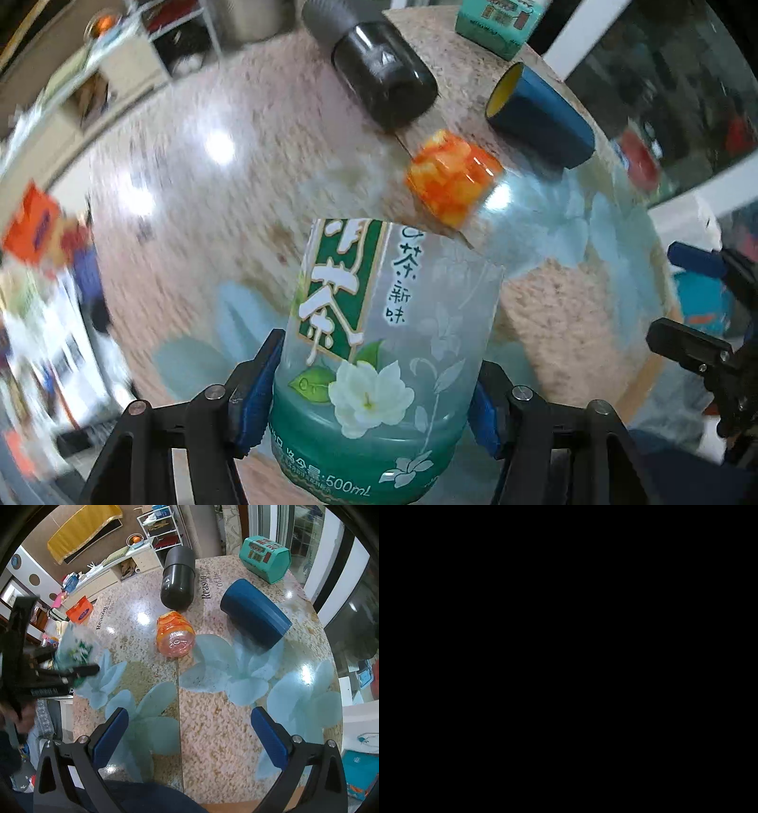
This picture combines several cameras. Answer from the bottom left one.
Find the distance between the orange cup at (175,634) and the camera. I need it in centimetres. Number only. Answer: 20
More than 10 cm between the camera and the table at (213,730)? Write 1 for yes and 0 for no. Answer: 1
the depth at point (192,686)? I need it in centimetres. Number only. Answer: 23
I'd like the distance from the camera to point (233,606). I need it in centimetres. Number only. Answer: 20
